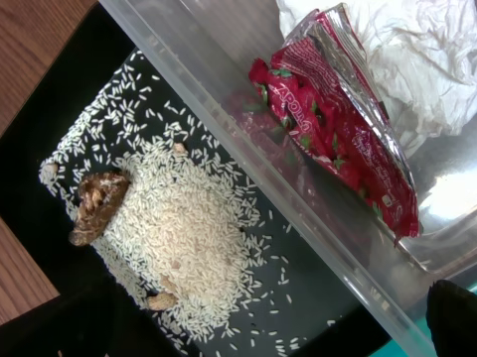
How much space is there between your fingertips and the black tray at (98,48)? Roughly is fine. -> Approximately 22 cm.
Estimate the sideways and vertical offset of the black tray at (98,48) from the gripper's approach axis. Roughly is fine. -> 12 cm left and 6 cm up.
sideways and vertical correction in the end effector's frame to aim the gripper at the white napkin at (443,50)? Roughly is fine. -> 9 cm right and 6 cm up.
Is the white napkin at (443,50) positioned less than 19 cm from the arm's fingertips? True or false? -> True.
